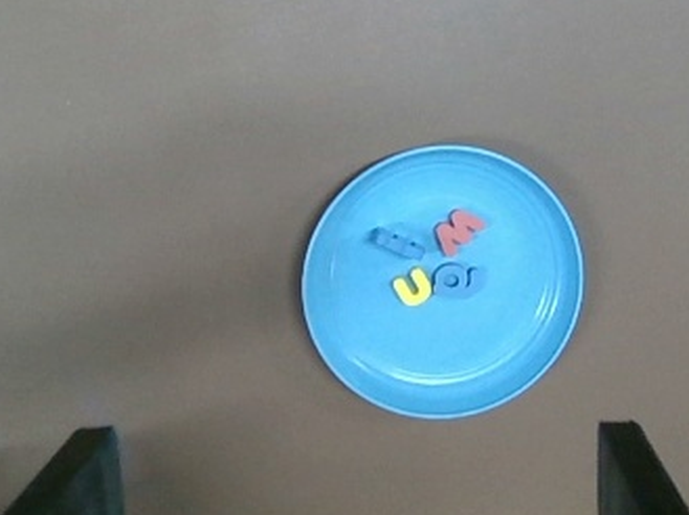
Query: Give me the range from the camera to the blue plate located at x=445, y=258.
[A] 38.4cm
[B] 58.1cm
[C] 87.9cm
Result: B
Query: Does the direction the gripper faces take it within 5cm of the blue plate?
[A] No
[B] Yes
Result: A
